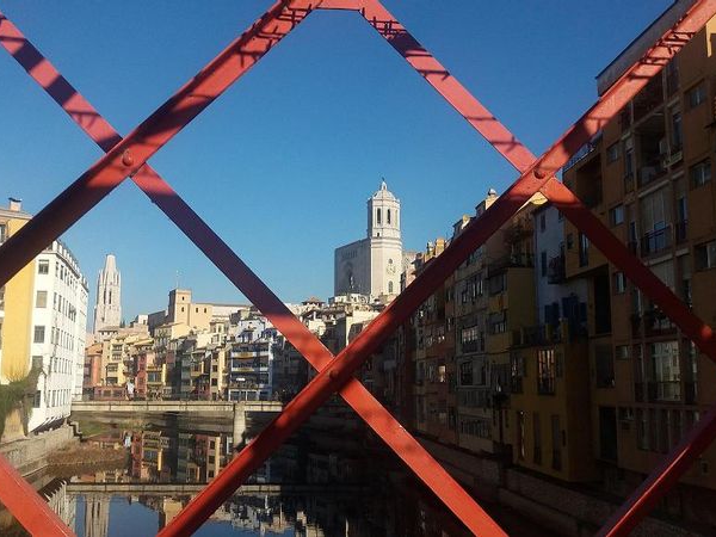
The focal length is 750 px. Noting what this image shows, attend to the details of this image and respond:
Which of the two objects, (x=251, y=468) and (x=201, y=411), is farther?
(x=201, y=411)

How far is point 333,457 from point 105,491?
20.0m

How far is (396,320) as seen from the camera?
8.85ft

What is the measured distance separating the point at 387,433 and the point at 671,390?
19.3 meters

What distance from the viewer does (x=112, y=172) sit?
8.22ft

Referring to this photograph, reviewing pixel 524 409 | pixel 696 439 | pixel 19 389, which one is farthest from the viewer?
pixel 19 389

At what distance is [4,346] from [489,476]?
3101 centimetres

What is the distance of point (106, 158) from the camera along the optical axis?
2491 millimetres

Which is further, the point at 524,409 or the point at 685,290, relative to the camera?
the point at 524,409

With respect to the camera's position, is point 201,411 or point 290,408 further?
point 201,411

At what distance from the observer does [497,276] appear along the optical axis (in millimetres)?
33039

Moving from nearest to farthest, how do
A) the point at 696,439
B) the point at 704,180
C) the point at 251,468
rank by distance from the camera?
the point at 251,468 → the point at 696,439 → the point at 704,180

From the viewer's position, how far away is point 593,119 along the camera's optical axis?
307 centimetres

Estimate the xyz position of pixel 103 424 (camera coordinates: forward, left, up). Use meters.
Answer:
(75.37, 25.97, -15.88)

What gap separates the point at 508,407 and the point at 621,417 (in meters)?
7.90

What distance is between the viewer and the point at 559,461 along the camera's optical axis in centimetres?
2580

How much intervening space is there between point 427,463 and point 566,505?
23238mm

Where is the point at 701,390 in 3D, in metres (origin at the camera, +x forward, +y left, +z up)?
(18.38, -8.26, -2.95)

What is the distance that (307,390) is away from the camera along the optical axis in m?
2.62

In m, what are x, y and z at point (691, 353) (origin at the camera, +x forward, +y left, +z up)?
(19.29, -8.43, -2.16)

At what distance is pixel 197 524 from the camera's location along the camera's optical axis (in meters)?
2.51

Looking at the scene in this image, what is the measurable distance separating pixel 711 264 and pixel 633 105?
6.47 meters

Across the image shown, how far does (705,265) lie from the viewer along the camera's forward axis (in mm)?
18987
